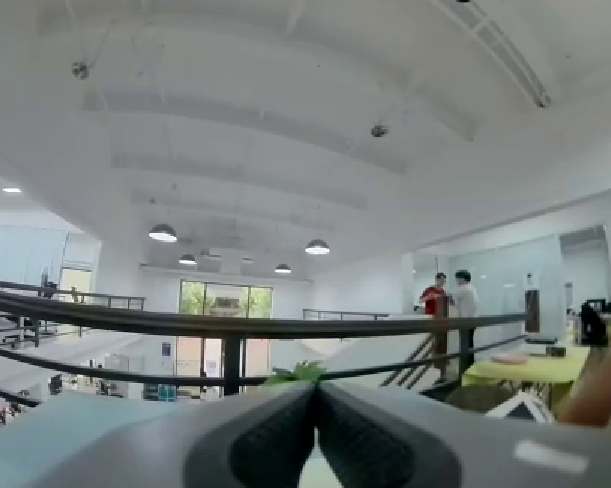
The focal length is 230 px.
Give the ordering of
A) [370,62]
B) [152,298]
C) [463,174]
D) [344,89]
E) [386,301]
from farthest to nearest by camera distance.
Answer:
1. [152,298]
2. [386,301]
3. [463,174]
4. [344,89]
5. [370,62]

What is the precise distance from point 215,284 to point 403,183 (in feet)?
17.841

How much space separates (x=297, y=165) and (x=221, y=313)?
432.8 centimetres

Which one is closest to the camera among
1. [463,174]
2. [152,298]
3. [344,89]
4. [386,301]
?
[344,89]

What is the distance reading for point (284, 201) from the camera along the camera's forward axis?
554.9 centimetres

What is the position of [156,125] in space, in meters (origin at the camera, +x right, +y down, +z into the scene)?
(-2.477, -2.044, 3.258)

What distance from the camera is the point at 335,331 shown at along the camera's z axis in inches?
33.70

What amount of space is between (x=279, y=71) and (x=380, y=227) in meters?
3.822

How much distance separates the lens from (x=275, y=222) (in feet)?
20.936

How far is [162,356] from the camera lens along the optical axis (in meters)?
6.332

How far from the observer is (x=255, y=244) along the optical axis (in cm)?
671.1

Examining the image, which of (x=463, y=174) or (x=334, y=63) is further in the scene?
(x=463, y=174)

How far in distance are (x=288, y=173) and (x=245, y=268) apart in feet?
10.109

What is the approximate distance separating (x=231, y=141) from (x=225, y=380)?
13.071 ft

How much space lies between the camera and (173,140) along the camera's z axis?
3643 millimetres

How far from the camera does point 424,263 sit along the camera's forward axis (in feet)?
16.240

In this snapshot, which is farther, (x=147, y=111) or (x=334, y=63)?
(x=147, y=111)

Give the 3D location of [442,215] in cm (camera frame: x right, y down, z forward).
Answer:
(246.3, -56.1, 373.7)

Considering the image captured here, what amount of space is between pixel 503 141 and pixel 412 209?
211.3cm

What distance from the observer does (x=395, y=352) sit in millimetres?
2580

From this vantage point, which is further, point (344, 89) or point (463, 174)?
point (463, 174)

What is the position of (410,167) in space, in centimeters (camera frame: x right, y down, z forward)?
(205.7, -155.1, 417.6)

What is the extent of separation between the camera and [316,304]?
6726 mm
